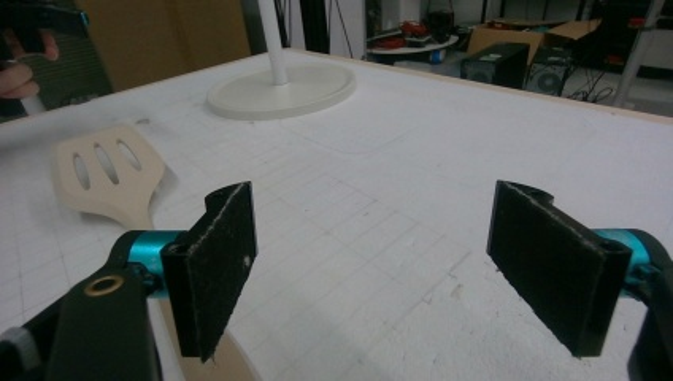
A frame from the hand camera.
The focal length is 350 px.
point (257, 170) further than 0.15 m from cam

yes

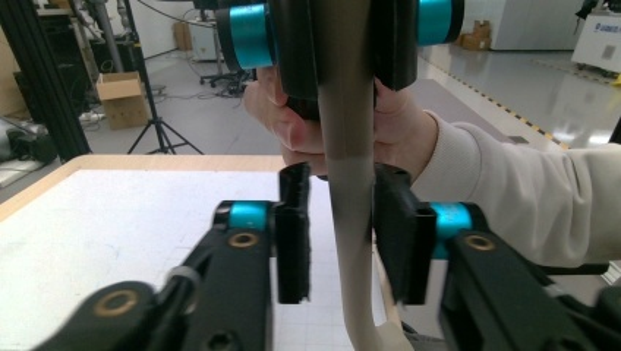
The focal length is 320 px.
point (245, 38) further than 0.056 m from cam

yes

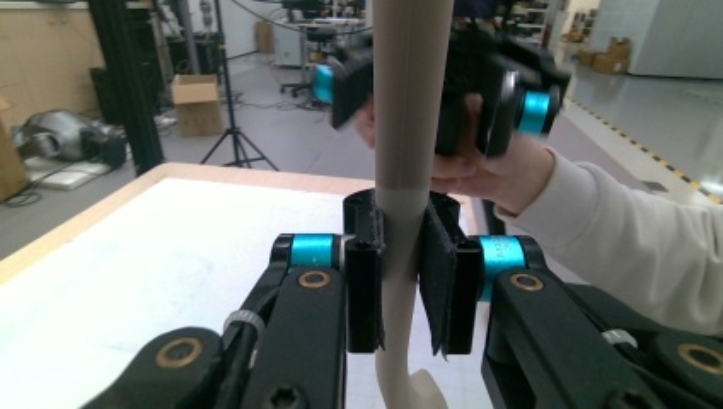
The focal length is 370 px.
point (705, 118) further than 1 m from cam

yes

